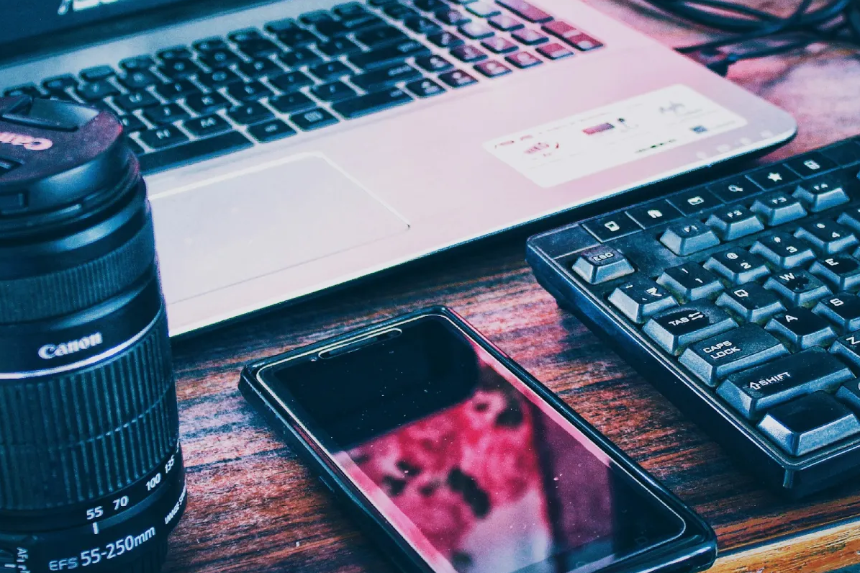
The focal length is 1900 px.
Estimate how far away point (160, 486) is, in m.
0.529
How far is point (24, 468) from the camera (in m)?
0.501
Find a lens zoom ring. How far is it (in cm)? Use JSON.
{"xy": [48, 430], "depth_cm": 49.7}
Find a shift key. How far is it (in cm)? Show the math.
Location: (782, 380)
Endpoints: (720, 396), (845, 365)
Size in pixels = √((845 − 720)² + (396 − 365)²) = 129 px
Real size ≈ 3.9 cm
Distance from the camera = focal length × real size / size in pixels = 1900 × 3.9 / 129 = 57.4 cm
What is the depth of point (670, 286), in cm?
62.0
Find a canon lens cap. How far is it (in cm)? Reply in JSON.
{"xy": [7, 158], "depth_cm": 47.6}
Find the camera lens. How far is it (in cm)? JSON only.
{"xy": [34, 350], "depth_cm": 48.5}
